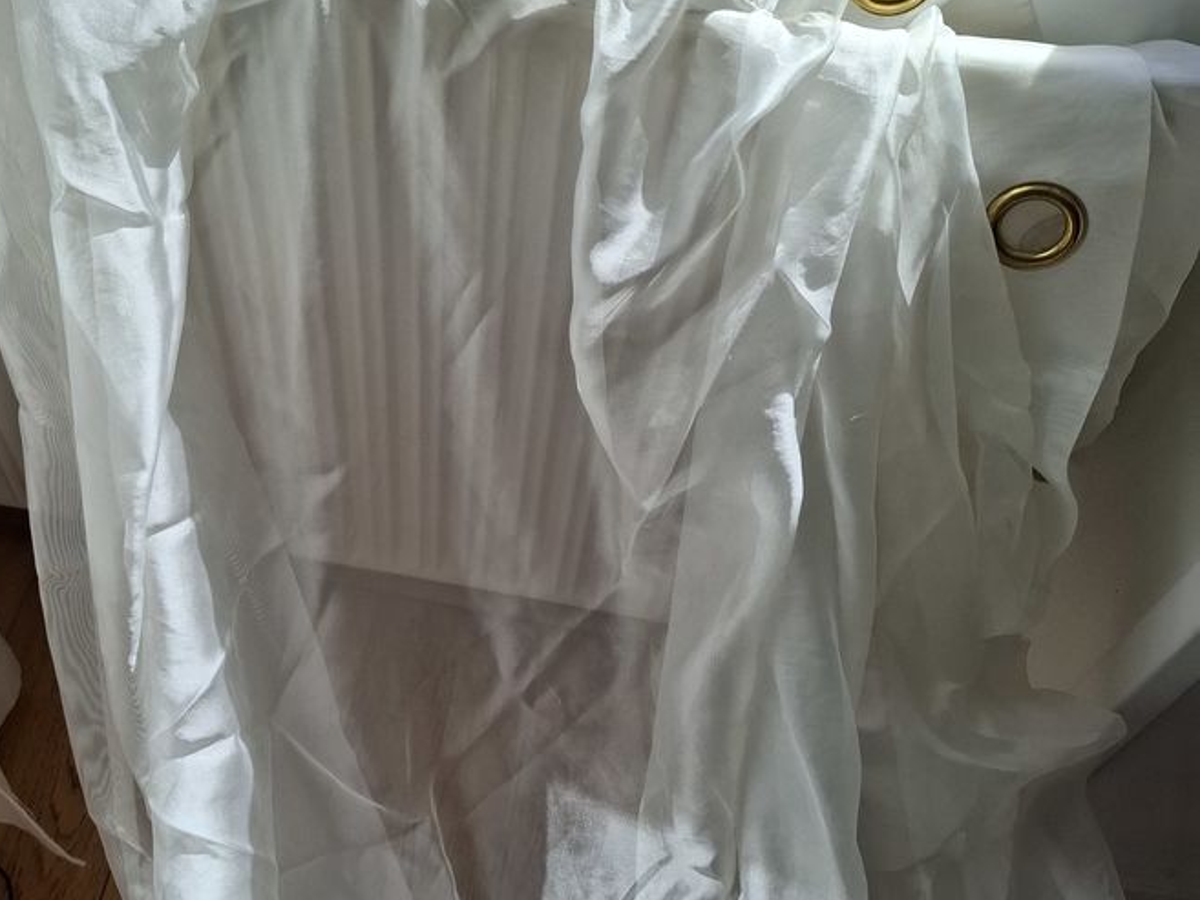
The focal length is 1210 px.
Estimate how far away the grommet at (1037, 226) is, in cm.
77.2
